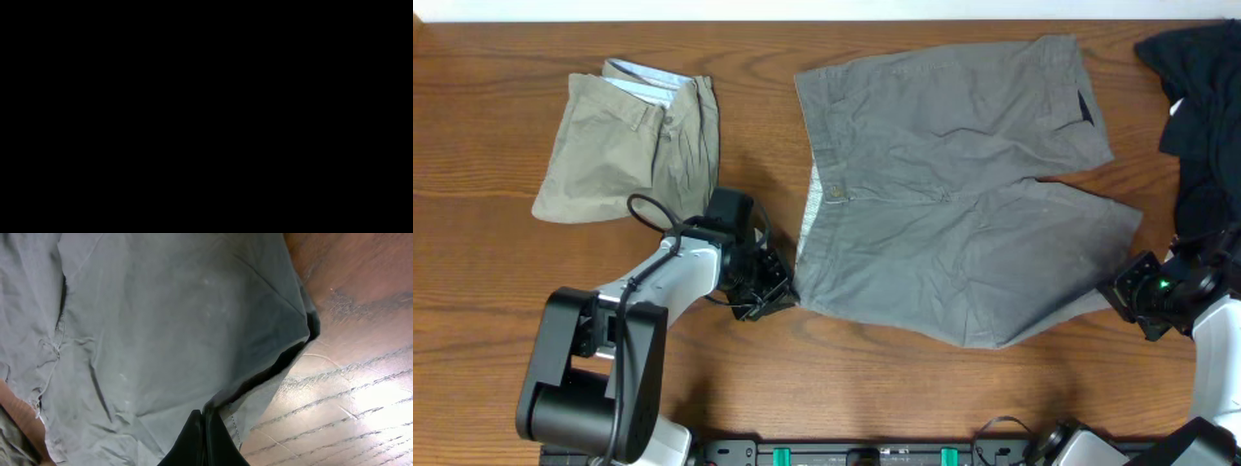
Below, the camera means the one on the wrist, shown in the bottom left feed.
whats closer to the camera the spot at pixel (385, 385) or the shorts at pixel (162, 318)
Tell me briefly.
The spot at pixel (385, 385) is in front.
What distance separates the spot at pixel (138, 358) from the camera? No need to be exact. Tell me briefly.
Roughly 197 mm.
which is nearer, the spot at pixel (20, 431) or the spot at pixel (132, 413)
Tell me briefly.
The spot at pixel (132, 413).
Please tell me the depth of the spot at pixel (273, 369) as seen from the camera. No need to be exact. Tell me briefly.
Its depth is about 151 mm.
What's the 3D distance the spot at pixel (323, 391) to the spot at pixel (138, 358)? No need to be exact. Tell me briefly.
I get 157 mm.
